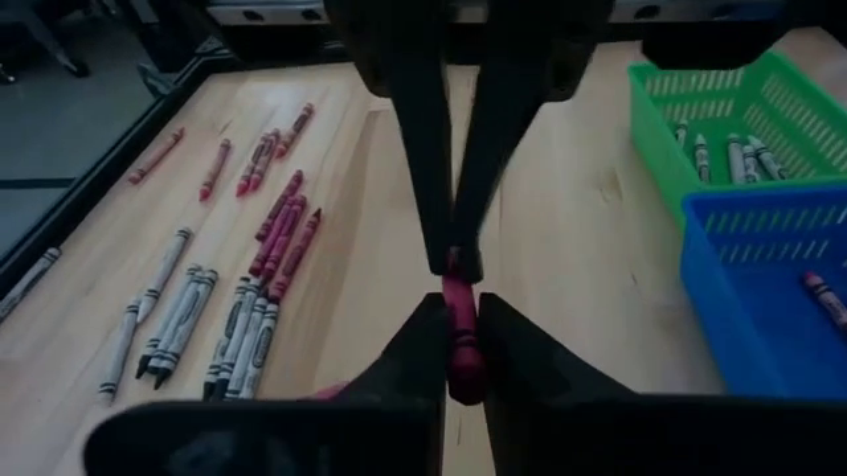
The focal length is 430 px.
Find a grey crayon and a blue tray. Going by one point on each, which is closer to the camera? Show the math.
Grey crayon: pixel (125, 332), depth: about 29.6 cm
Blue tray: pixel (765, 237), depth: about 25.3 cm
Compare the depths: 25.3 < 29.6
Closer to the camera: blue tray
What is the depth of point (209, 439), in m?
0.04
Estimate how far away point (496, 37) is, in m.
0.11
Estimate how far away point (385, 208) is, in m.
0.35
